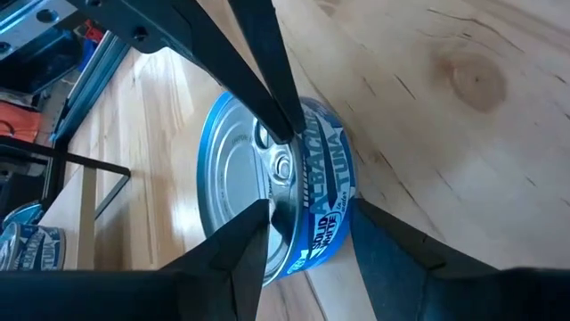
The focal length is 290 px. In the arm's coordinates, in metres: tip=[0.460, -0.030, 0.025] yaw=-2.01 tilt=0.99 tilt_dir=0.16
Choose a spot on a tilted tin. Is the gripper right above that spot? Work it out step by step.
Tilted tin: pixel (276, 192)
Where the gripper would land: (313, 213)
Offset right in the image ≈ -0.008 m
Offset up in the image ≈ 0.007 m
Image right, in the arm's axes = (cos(yaw), sin(yaw)) = (cos(-2.01), sin(-2.01)) = (-0.425, -0.905)
Image up, in the arm's axes = (-sin(yaw), cos(yaw)) = (0.905, -0.425)
Move = offset right × image right + offset up × image up = -0.008 × (-0.425, -0.905) + 0.007 × (0.905, -0.425) = (0.010, 0.004) m
Goal = tip + move = (0.460, -0.030) + (0.010, 0.004) = (0.470, -0.026) m
Distance to move = √(0.010² + 0.004²) = 0.011 m
Lined up (within 0.02 m)? 0.011 < 0.02, so yes
